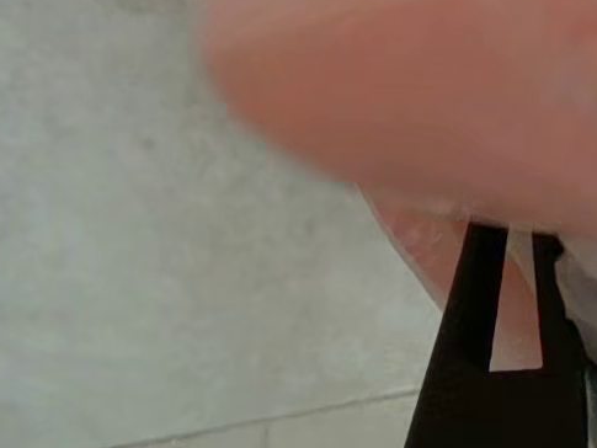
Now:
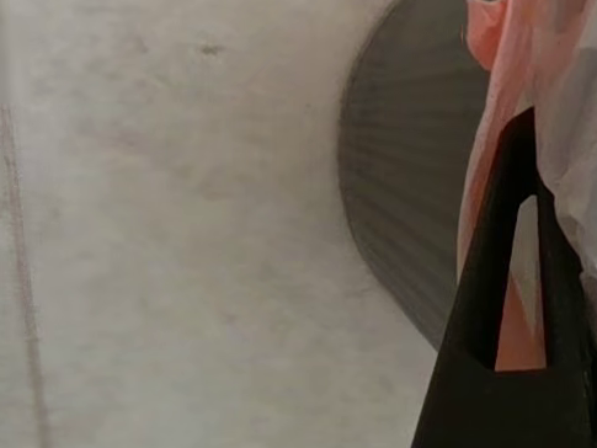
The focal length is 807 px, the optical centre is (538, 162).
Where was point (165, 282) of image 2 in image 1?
[75, 99]
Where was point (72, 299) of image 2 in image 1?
out of view
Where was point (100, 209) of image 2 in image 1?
[0, 9]
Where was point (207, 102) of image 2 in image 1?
out of view
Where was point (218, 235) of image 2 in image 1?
[138, 55]
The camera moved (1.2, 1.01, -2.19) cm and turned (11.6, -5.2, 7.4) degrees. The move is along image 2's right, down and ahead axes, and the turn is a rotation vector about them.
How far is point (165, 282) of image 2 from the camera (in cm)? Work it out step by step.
In image 1: (75, 99)
Lens distortion: small
Without the rotation = (75, 99) rotated by (-11.6, 5.2, -7.4) degrees = (169, 316)
Shift in y = 316 - 282 = 34 px
Pixels from centre = 316 - 162 = 154 px
Depth = (focal length * move down - pixels from centre * move ahead) / shift = (807 * 1.01 - 154 * (-2.19)) / 34 = (815.07 - (-337.26)) / 34 = 1152.33 / 34 = 33.9 cm
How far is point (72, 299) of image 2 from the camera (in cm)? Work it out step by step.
In image 1: out of view, so can't triangulate
Depth by eye: about 32.9 cm
